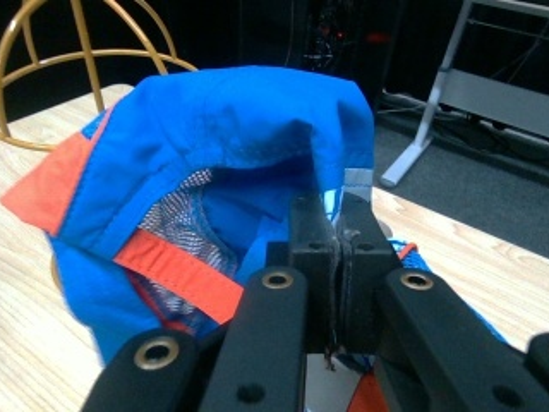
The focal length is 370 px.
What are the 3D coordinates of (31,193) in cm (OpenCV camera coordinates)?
(-6.8, -0.4, 10.7)

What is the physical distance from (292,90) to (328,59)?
6.287 feet

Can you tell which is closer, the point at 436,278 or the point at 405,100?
the point at 436,278

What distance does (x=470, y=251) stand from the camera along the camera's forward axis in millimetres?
432

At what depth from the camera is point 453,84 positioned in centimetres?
152.2

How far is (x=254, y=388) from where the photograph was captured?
0.048 meters

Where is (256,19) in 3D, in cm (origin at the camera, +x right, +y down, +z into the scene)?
(-6.8, -71.3, 142.6)

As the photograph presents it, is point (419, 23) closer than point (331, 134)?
No

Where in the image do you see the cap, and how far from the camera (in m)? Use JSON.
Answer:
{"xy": [223, 146], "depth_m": 0.100}

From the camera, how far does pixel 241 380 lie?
0.048m

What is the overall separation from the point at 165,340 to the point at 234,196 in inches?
3.13

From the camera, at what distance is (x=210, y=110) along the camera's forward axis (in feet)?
0.325

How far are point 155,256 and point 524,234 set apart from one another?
62.44 inches

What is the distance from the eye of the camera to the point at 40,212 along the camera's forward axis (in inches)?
4.12

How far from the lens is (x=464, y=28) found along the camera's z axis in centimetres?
137.1

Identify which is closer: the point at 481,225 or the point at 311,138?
the point at 311,138

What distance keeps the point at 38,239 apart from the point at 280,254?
409mm

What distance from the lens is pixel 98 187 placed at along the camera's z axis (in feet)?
0.334
